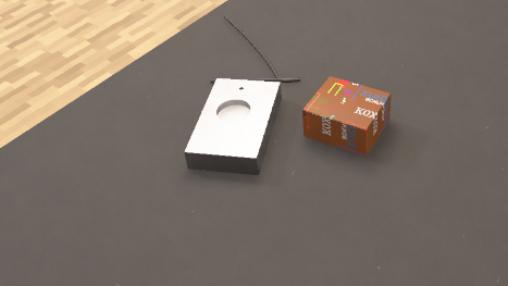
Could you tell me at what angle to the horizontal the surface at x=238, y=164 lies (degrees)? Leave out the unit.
90
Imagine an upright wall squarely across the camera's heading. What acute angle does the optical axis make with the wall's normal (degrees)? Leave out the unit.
43
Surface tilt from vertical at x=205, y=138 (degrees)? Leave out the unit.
90
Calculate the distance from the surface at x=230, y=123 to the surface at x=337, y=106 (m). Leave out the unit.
0.13
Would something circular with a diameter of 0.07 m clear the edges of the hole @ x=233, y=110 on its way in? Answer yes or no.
no
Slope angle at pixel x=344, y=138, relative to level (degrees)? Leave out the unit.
90
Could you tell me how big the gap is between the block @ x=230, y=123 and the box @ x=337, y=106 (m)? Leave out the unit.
0.04
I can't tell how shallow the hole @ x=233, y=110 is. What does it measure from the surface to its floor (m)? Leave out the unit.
0.01
